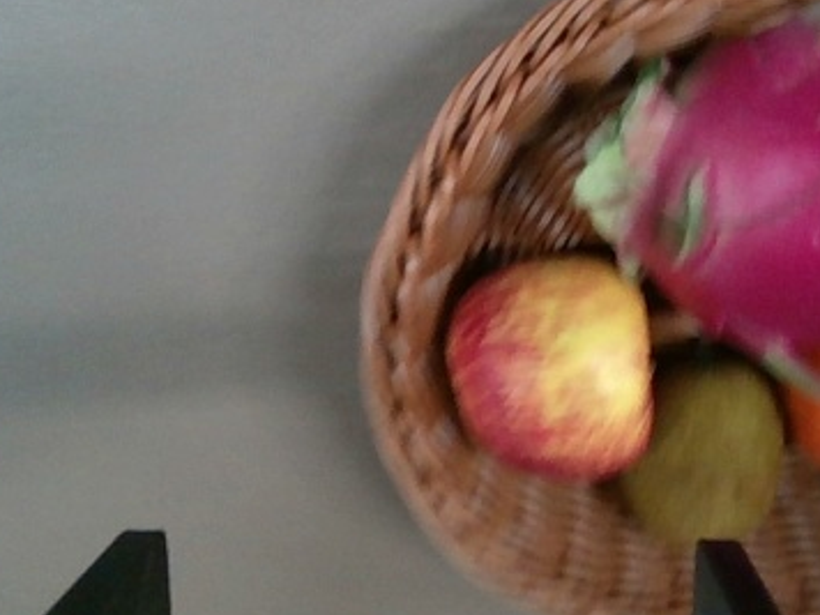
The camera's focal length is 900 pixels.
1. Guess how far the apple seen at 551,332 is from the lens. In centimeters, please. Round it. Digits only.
25
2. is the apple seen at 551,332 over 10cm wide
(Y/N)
N
